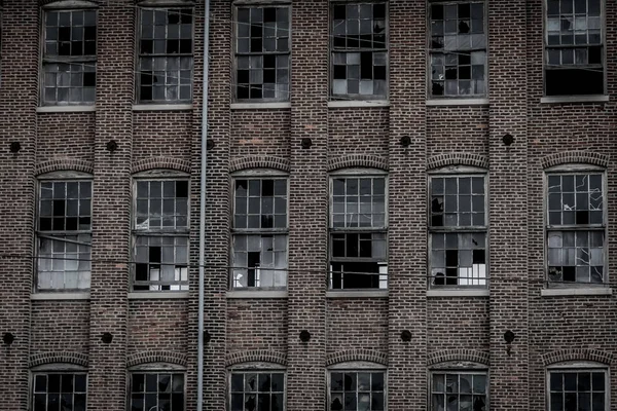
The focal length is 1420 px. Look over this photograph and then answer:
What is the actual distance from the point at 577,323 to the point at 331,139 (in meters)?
6.09

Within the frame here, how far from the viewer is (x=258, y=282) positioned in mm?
28578

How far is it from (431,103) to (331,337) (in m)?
5.11

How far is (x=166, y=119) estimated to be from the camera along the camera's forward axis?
29.1 meters

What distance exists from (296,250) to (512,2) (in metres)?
6.62

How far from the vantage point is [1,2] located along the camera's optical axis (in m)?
29.8

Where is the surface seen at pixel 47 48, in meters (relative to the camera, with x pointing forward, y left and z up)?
(29.73, 5.46, 3.28)

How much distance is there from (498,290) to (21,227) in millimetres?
9727

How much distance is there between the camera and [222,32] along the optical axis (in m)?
29.2

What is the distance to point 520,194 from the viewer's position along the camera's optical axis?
2802cm

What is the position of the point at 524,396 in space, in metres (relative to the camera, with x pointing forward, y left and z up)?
(27.34, -4.17, -3.67)

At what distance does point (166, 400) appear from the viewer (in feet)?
92.7

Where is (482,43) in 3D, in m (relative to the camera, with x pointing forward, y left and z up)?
(28.70, -3.52, 3.27)

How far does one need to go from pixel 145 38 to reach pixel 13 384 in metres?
7.58

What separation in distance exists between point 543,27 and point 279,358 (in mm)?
8486

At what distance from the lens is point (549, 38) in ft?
93.9

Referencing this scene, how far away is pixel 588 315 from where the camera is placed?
1083 inches

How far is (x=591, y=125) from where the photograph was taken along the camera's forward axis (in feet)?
92.4
